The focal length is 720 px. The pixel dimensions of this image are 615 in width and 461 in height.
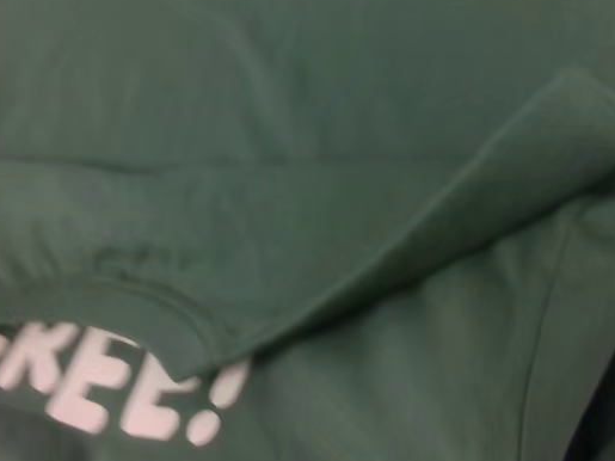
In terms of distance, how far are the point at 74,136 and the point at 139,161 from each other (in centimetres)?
5.8

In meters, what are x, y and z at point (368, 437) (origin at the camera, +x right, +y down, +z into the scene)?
(0.022, 0.073, 0.258)

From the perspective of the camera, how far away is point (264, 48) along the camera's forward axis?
37.4 cm

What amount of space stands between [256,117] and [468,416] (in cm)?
17.9

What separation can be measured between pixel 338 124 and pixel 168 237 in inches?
3.75

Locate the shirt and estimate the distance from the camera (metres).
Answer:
(324, 104), 0.340 metres

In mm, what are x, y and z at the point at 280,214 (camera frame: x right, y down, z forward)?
(-12, -7, 321)

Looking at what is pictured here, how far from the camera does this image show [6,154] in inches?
17.03

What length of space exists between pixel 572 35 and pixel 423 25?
68mm

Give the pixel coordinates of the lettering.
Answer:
(86, 383)

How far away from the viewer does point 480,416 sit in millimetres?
244

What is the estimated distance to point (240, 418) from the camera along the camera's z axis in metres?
0.29

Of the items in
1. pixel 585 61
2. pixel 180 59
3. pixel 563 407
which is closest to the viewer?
pixel 563 407

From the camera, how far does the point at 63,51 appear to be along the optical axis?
1.496 ft

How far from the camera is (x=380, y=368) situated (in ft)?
0.88

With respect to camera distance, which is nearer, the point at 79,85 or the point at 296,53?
the point at 296,53

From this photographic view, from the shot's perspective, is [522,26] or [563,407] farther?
[522,26]

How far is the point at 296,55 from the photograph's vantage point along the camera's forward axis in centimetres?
36.2

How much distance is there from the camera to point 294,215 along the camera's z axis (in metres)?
0.32
